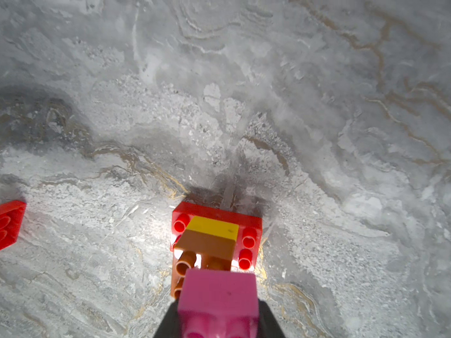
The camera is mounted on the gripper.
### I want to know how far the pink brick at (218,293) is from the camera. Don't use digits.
Four inches.

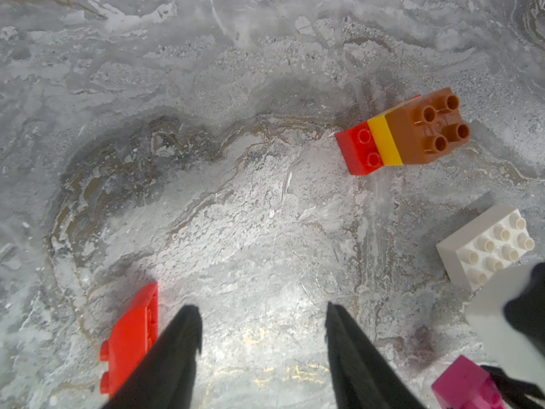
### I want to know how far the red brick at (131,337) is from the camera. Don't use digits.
Six inches.

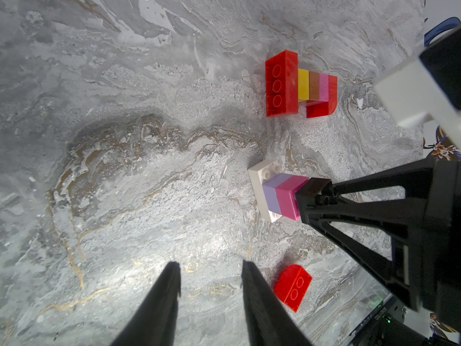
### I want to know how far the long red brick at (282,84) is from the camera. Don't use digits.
Nine inches.

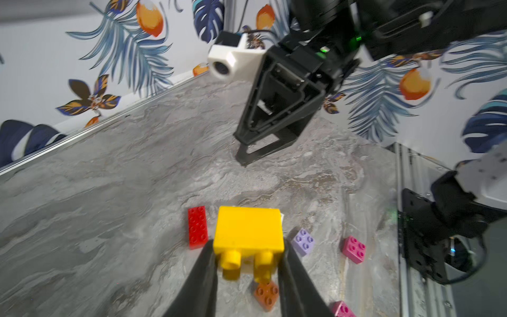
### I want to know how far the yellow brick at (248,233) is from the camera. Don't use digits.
Three inches.

